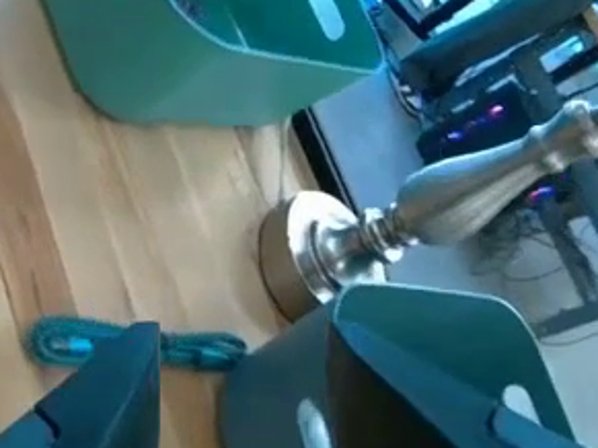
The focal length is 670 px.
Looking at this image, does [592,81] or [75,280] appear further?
[592,81]

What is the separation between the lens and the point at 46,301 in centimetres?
37.7

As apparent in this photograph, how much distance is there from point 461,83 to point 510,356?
110.46 inches

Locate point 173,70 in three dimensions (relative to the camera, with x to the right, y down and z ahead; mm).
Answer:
(-84, -102, 437)

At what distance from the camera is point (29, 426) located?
65mm

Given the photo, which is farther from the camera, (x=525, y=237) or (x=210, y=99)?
(x=525, y=237)

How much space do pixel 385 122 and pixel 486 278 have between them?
83.3 centimetres

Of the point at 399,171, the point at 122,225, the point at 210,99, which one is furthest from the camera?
the point at 399,171

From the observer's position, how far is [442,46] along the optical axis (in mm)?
3158

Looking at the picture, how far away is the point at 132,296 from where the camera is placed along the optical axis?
1.413 feet

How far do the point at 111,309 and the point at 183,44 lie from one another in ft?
0.57

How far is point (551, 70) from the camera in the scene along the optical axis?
3205 millimetres

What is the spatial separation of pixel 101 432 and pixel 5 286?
1.085ft

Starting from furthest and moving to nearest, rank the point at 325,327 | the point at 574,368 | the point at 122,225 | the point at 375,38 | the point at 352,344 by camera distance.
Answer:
the point at 574,368, the point at 375,38, the point at 122,225, the point at 325,327, the point at 352,344

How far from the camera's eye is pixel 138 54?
43.0 centimetres

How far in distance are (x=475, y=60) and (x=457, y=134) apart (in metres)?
0.36

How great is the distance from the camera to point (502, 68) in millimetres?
3095

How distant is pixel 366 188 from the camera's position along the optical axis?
2.57m

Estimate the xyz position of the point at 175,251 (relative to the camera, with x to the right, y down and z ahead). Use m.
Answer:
(-0.091, 0.020, 0.480)

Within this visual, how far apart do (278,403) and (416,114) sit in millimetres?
2941

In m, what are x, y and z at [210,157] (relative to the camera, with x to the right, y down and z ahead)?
(-0.076, -0.057, 0.560)

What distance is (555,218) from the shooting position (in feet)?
10.45
